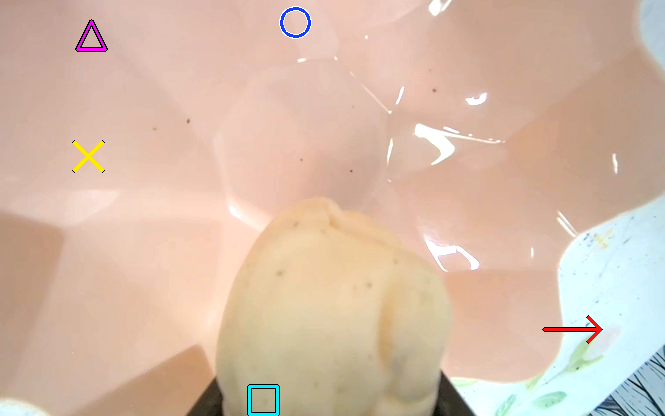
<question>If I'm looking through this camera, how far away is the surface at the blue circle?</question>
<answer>approx. 3.9in</answer>
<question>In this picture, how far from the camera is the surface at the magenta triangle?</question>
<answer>approx. 2.9in</answer>
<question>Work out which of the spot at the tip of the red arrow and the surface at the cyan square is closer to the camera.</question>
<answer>the surface at the cyan square</answer>
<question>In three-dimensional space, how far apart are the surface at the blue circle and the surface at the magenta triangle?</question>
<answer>approx. 2.3in</answer>
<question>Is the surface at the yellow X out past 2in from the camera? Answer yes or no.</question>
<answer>yes</answer>
